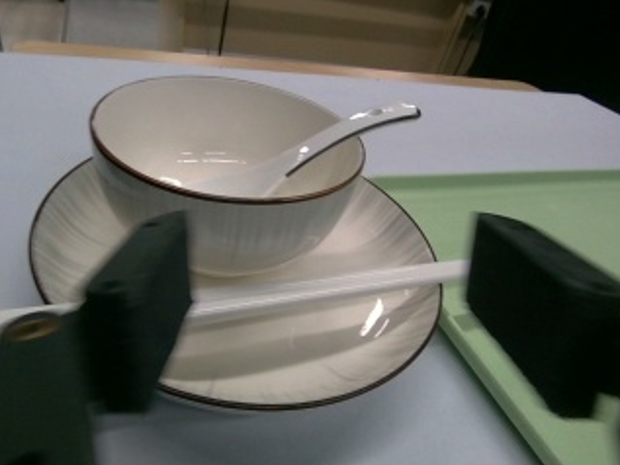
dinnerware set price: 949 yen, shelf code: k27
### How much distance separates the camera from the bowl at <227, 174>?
0.216 m

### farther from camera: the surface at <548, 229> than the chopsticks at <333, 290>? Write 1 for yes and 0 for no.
1

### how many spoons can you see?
there is one spoon.

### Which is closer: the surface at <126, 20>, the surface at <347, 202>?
The surface at <347, 202>

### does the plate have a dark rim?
yes, the plate has a dark rim around its edge.

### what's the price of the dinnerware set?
the dinnerware set costs 949 yen.

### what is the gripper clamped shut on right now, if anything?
nothing, its jaws are apart

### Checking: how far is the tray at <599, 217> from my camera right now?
0.358 m

